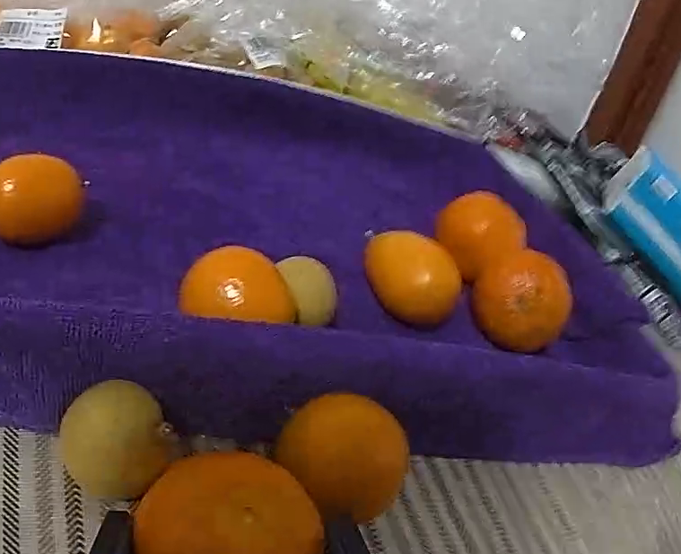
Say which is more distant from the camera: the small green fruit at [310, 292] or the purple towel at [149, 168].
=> the purple towel
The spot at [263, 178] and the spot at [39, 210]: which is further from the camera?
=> the spot at [263, 178]
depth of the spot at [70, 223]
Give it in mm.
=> 174 mm
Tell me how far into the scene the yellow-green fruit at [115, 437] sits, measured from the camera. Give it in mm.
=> 109 mm
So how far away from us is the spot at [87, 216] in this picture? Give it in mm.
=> 193 mm
